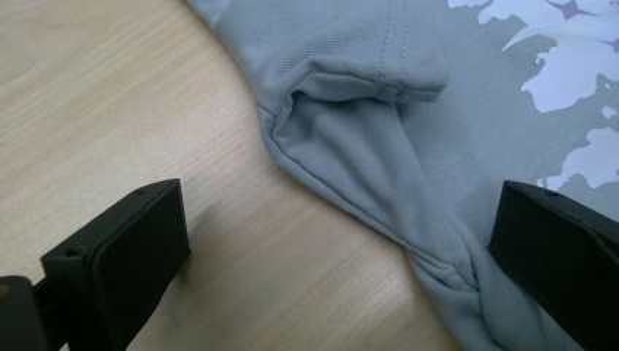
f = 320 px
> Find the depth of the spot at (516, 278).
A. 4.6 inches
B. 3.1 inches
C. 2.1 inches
B.
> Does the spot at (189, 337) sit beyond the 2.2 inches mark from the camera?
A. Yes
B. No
A.
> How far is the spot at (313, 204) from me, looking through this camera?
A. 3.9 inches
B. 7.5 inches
A.
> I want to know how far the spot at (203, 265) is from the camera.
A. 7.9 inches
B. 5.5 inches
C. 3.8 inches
C.
